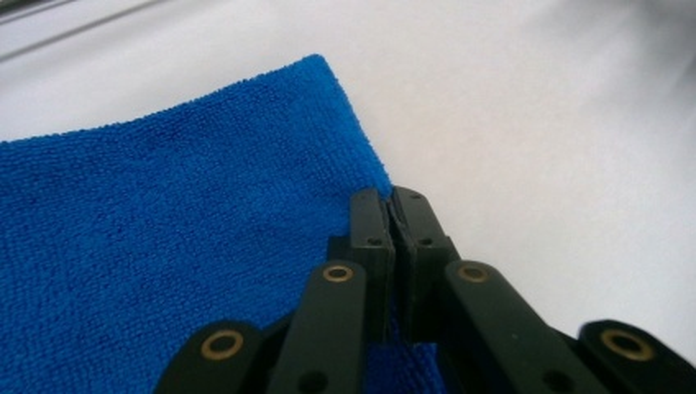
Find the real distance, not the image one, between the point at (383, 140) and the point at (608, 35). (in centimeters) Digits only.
18.7
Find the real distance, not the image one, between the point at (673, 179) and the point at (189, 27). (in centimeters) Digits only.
26.5
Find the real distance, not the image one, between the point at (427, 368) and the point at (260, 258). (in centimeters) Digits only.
5.6
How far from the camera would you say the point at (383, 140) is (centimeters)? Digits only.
16.8
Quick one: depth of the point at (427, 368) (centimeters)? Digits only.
8.5
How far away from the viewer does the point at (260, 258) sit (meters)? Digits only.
0.109
